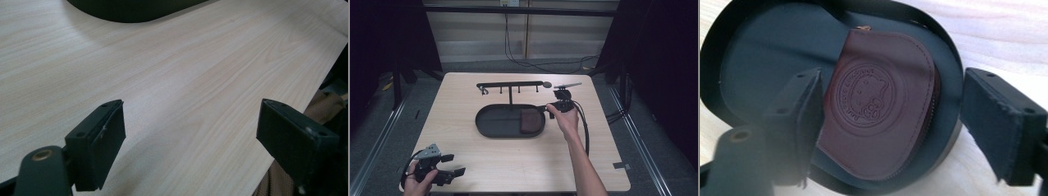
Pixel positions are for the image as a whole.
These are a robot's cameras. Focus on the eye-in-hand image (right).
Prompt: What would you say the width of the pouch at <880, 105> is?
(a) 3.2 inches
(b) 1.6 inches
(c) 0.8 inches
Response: a

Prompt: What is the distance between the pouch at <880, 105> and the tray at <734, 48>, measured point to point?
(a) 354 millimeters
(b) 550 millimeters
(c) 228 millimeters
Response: c

